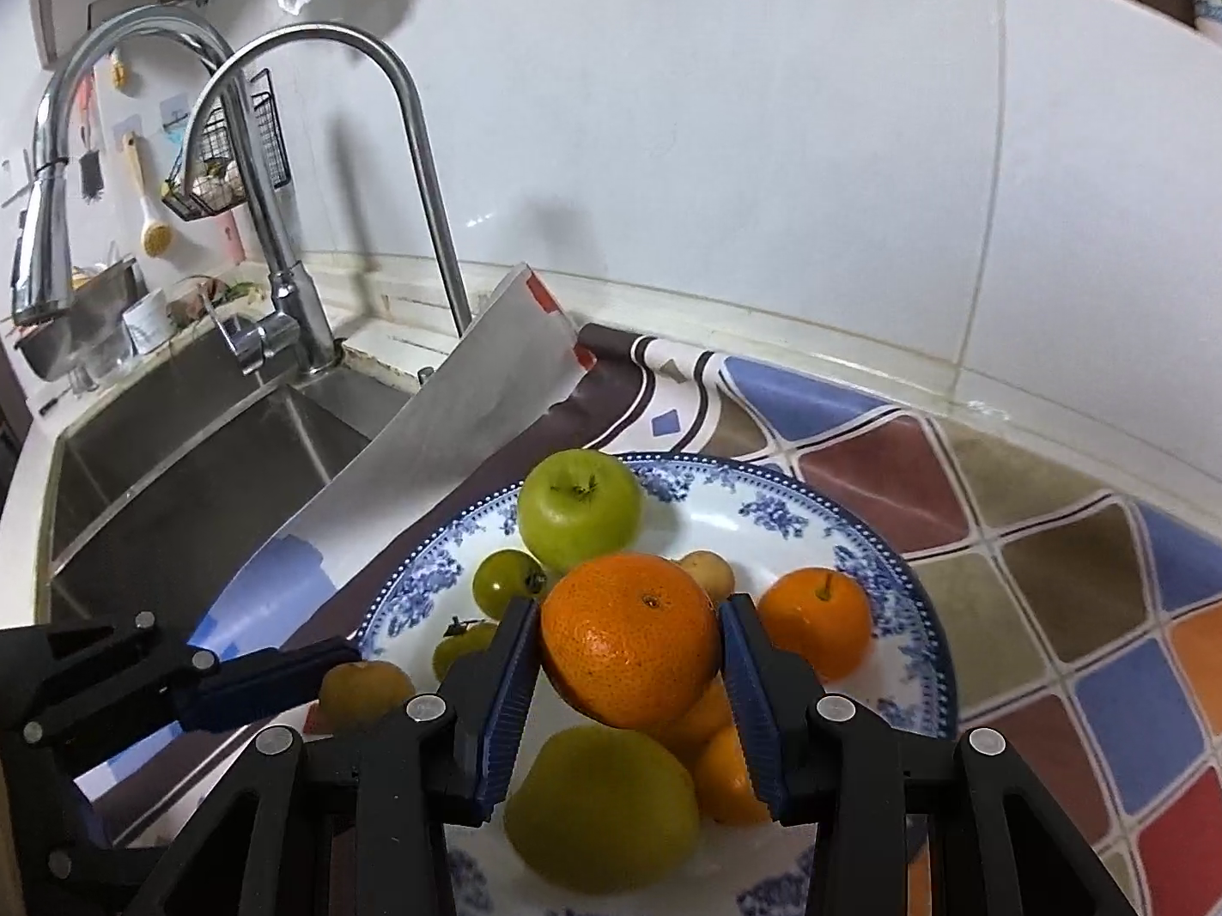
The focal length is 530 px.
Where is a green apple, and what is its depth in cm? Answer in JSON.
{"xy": [580, 508], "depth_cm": 18.6}
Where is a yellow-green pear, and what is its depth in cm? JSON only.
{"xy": [601, 815], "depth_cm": 10.4}
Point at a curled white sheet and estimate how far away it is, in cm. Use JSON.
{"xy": [468, 425], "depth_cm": 26.0}
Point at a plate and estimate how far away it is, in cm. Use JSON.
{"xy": [906, 588], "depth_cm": 17.7}
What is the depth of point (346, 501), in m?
0.230
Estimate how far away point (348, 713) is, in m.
0.115
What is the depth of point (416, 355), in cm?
39.5
